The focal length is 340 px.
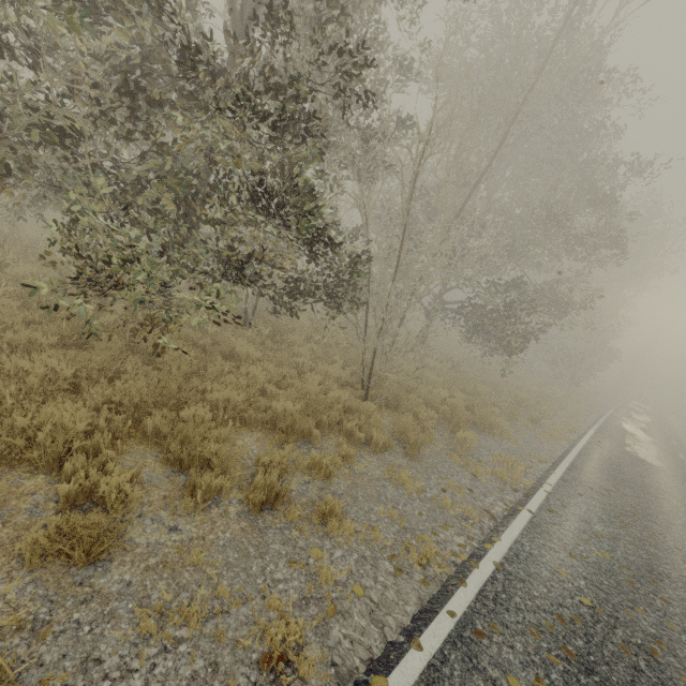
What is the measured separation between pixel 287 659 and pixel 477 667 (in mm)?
1805

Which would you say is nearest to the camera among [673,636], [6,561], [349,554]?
[6,561]

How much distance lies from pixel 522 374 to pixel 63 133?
93.4 ft

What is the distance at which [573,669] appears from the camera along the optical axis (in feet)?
11.6

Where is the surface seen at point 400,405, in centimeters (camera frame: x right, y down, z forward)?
(166, 182, 993)

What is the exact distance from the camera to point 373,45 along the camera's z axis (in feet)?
27.2

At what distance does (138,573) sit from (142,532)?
460 millimetres

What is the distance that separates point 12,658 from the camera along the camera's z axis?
2229mm

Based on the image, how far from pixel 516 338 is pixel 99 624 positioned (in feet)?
49.1

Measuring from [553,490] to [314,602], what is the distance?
22.3 ft

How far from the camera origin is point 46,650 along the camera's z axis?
94.3 inches

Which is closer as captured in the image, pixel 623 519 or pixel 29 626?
pixel 29 626

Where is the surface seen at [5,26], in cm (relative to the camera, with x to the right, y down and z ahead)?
(-393, -369, 400)

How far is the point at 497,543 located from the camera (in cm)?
520

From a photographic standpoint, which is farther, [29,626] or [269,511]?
[269,511]

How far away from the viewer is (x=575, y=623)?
415 centimetres

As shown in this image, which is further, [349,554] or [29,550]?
[349,554]

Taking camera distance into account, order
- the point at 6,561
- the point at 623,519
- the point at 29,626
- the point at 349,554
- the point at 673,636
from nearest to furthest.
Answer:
the point at 29,626 < the point at 6,561 < the point at 349,554 < the point at 673,636 < the point at 623,519

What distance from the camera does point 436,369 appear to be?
15.8 m

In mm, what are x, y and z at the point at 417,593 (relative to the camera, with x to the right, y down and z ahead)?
(859, 2885, 3953)

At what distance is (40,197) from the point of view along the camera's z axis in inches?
296

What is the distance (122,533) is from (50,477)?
1353 mm

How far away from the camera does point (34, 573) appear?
9.16 feet
